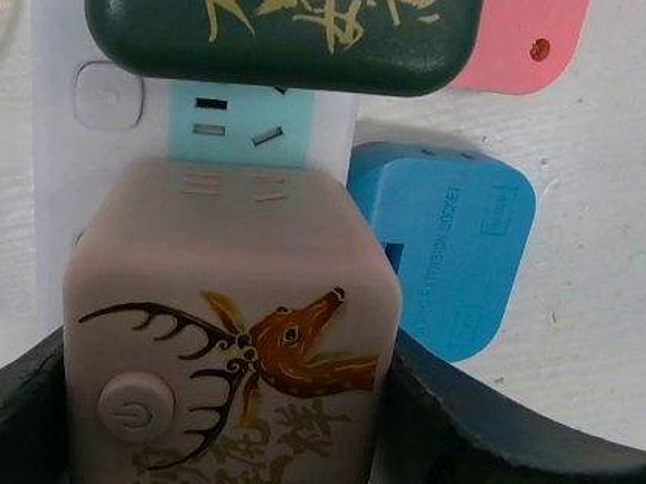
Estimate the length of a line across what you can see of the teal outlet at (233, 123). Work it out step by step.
Real span ≈ 3.2 cm
Edges: (170, 119), (310, 129)
Apparent span = √((310 − 170)² + (129 − 119)²) = 140 px
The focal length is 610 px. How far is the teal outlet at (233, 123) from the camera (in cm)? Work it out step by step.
Depth = focal length × real span / apparent span = 610 × 3.2 / 140 = 13.9 cm
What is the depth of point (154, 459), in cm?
10.1
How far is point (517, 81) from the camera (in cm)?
16.0
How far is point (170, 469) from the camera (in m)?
0.102
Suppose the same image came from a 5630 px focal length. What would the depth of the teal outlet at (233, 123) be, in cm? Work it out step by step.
Depth = focal length × real span / apparent span = 5630 × 3.2 / 140 = 128.7 cm
